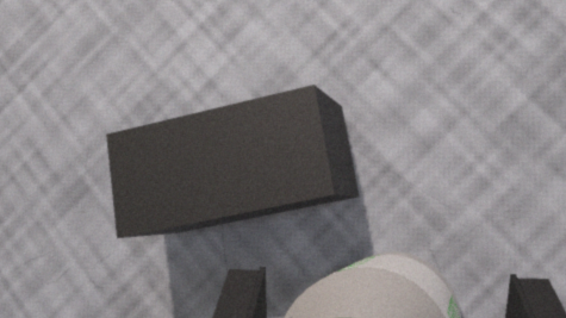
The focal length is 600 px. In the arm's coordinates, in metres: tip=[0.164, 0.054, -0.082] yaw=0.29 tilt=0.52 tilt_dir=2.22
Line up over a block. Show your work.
Block: at (230, 163)
Spot straight below the gripper: (387, 295)
Offset right in the picture ~ -0.058 m
Offset up in the picture ~ 0.034 m
Picture right, in the arm's axes = (cos(yaw), sin(yaw)) = (cos(0.29), sin(0.29)) = (0.958, 0.286)
Picture up, in the arm's axes = (-sin(yaw), cos(yaw)) = (-0.286, 0.958)
Move = offset right * picture right + offset up * picture up = -0.058 * (0.958, 0.286) + 0.034 * (-0.286, 0.958) = (-0.065, 0.016) m
Goal = tip + move = (0.164, 0.054) + (-0.065, 0.016) = (0.099, 0.070) m
Length of the move = sqrt((-0.065)**2 + 0.016**2) = 0.067 m
Lined up to begin with (within 0.02 m)? 0.067 >= 0.02, so no
